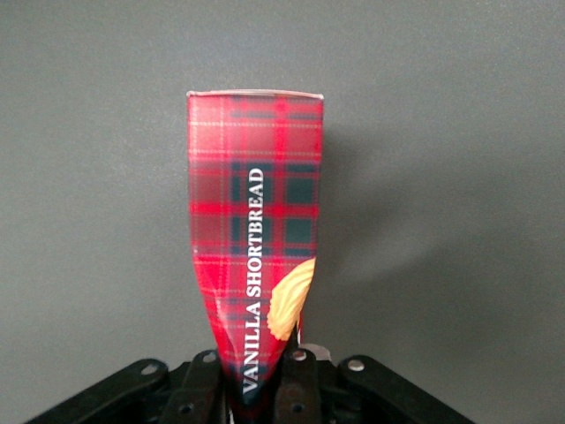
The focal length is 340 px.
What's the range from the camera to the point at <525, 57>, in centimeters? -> Somewhere near 18.4 centimeters.
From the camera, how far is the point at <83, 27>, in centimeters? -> It's about 19.9 centimeters away.
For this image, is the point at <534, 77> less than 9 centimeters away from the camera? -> no
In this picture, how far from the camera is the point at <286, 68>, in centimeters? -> I'd estimate 19.4 centimeters.
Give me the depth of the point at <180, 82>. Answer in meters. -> 0.199 meters from the camera.
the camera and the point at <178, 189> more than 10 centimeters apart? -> yes
